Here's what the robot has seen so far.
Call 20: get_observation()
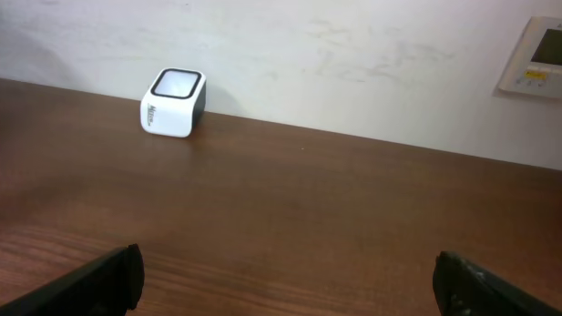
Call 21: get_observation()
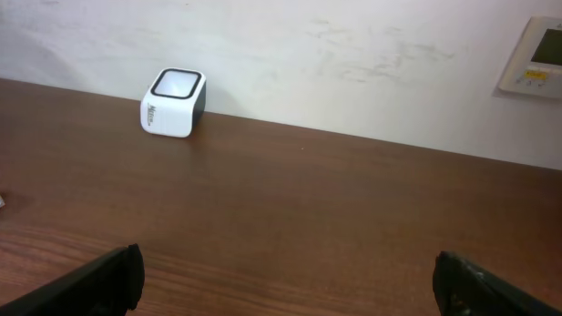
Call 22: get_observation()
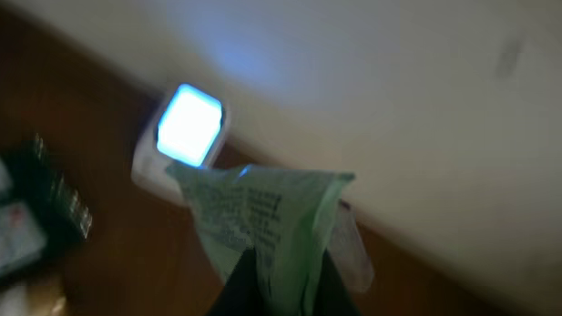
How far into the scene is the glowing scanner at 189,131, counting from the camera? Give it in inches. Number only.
15.3
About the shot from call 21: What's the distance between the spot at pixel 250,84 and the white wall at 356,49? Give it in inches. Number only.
8.7
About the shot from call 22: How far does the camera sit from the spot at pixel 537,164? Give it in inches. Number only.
14.4
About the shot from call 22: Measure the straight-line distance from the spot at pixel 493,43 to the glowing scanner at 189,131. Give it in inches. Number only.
13.8
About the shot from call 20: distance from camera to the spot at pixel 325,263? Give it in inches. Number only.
12.7
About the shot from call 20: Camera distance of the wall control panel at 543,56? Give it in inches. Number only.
20.2
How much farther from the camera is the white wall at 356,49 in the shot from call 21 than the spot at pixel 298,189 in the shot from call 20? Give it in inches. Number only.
4.6
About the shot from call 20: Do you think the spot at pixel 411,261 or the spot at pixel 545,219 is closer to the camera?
spot at pixel 411,261
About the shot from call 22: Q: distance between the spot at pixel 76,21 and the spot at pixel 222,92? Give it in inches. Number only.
9.7
